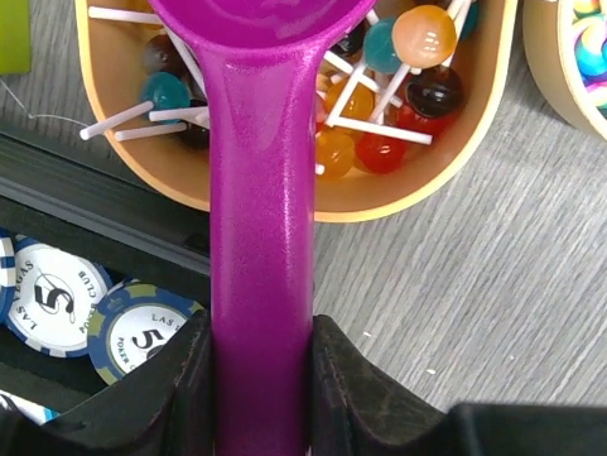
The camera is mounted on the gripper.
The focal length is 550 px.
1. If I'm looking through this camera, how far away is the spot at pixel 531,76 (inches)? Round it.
7in
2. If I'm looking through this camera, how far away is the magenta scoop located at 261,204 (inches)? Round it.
4in
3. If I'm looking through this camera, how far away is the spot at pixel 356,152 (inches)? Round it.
6in
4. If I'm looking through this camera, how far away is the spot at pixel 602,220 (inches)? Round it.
7in
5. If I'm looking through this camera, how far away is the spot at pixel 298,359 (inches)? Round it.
5in
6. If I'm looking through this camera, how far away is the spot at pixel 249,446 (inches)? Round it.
5in
